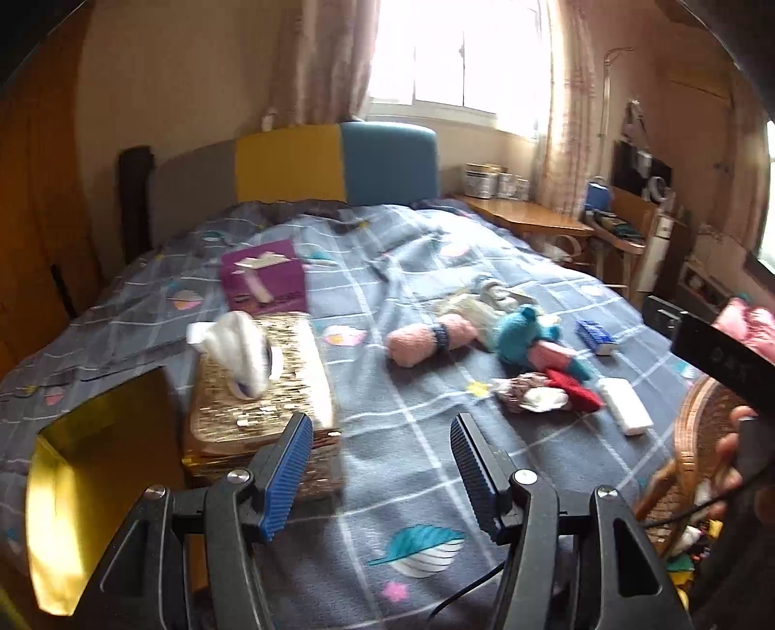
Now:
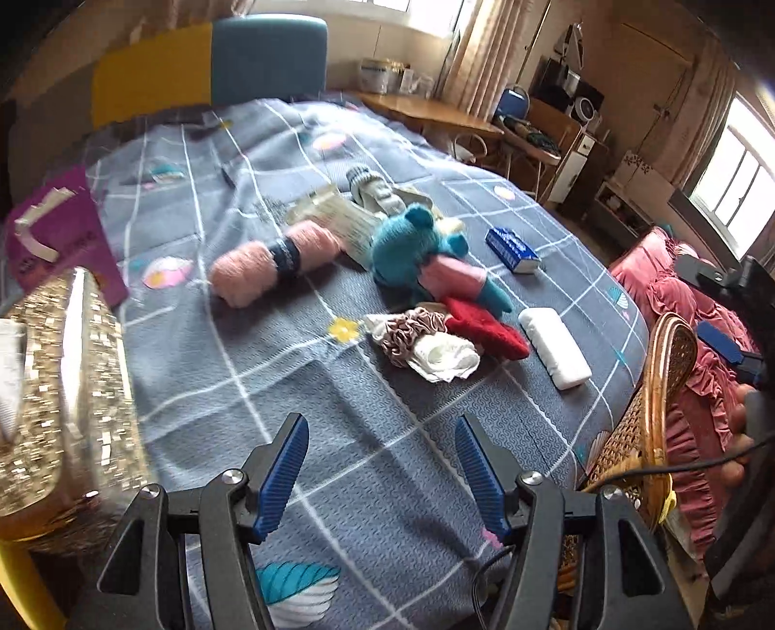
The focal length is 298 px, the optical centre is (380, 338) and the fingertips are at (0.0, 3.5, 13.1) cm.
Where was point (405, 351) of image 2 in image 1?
[519, 397]
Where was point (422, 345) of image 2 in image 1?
[530, 393]
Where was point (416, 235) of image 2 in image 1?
[527, 325]
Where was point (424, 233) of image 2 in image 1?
[532, 324]
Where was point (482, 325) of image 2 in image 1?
[569, 386]
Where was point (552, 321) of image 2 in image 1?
[623, 387]
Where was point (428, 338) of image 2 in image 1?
[534, 389]
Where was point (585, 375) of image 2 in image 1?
[644, 425]
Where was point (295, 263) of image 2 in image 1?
[447, 341]
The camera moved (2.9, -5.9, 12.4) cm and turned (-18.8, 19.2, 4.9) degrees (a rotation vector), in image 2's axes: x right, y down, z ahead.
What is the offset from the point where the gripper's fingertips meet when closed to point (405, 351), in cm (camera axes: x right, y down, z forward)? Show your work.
Same point in image 1: (519, 397)
Lens distortion: too large to triangulate
Depth ~ 21.8 cm
Right of the camera = (x - centre x) * depth / focal length = (405 - 380) * 21.8 / 298 = 1.8 cm
Down from the camera = (y - centre y) * depth / focal length = (351 - 338) * 21.8 / 298 = 1.0 cm
Offset = (right, down, depth) - fingertips = (1.8, 1.0, 21.8) - (0.0, 3.5, 13.1) = (1.8, -2.5, 8.7) cm
Would closing now pinch that exact spot? no
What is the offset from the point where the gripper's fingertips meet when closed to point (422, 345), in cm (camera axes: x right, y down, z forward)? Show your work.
Same point in image 1: (530, 393)
Lens distortion: too large to triangulate
Depth ~ 21.1 cm
Right of the camera = (x - centre x) * depth / focal length = (422 - 380) * 21.1 / 298 = 3.0 cm
Down from the camera = (y - centre y) * depth / focal length = (345 - 338) * 21.1 / 298 = 0.5 cm
Offset = (right, down, depth) - fingertips = (3.0, 0.5, 21.1) - (0.0, 3.5, 13.1) = (3.0, -3.0, 8.0) cm
Would closing now pinch that exact spot? no
